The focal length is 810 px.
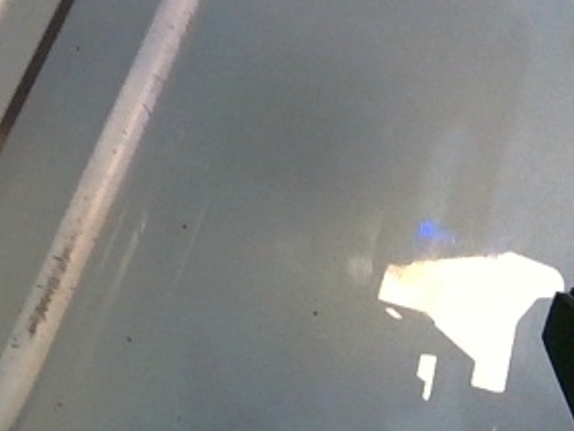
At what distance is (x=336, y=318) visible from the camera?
31.9cm

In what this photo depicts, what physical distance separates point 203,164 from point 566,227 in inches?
5.68

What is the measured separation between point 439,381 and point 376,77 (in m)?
0.125

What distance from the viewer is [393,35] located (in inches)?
14.09

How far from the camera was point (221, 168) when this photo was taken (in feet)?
1.087

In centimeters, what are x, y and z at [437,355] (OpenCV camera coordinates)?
(5.4, 5.1, 31.9)

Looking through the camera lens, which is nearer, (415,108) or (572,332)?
(572,332)

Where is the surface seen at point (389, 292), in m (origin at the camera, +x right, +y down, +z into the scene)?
(0.038, 0.029, 0.324)

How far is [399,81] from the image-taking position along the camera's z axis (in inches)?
13.83

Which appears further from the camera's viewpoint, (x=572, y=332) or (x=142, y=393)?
(x=142, y=393)

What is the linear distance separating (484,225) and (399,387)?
0.239 feet

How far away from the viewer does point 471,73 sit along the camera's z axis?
35.6 cm

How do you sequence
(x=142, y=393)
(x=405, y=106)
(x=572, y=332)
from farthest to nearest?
(x=405, y=106) → (x=142, y=393) → (x=572, y=332)

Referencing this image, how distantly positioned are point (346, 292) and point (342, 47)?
4.19 inches

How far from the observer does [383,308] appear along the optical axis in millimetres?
322

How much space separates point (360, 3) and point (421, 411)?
0.172 meters

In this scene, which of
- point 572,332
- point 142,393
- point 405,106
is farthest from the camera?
point 405,106

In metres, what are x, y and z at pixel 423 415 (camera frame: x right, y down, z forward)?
(0.048, 0.072, 0.312)

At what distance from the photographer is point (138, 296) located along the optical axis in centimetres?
31.2

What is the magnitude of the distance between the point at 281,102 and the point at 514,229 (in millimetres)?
104

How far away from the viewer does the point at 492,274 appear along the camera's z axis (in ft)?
1.084

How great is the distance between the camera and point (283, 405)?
30.7cm
